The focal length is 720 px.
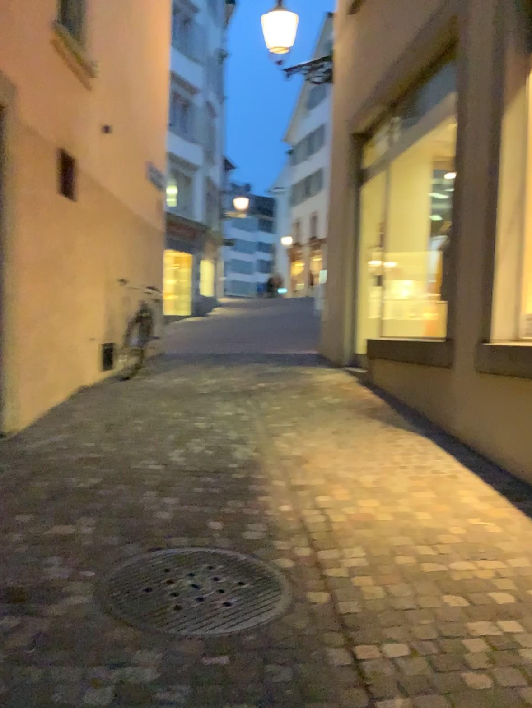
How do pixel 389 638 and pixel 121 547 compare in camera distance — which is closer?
pixel 389 638

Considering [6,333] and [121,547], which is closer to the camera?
[121,547]

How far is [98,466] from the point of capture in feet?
13.3

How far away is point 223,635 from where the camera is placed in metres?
2.33

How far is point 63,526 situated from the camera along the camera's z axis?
3123 millimetres

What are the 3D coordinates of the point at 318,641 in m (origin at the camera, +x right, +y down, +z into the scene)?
(0.17, 0.93, 2.32)

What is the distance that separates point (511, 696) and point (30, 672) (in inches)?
53.6

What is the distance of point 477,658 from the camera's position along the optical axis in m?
2.21

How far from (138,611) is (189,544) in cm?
61

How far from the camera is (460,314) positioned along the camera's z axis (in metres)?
4.54

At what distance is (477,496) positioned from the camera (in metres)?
3.70

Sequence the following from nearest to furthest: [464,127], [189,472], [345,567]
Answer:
1. [345,567]
2. [189,472]
3. [464,127]

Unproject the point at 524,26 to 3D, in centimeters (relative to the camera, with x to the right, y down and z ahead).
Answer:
(156, -197, 439)

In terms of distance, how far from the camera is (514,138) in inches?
174

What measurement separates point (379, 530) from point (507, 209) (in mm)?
2249

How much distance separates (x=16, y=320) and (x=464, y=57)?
127 inches

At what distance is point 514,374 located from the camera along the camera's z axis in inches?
153

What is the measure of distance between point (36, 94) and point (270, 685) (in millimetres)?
4141

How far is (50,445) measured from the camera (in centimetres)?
434

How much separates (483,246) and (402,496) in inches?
67.6

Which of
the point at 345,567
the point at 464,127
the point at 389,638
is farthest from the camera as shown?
the point at 464,127

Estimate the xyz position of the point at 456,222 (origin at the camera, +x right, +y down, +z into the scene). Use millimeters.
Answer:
(1203, -828, 4567)

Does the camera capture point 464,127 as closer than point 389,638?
No
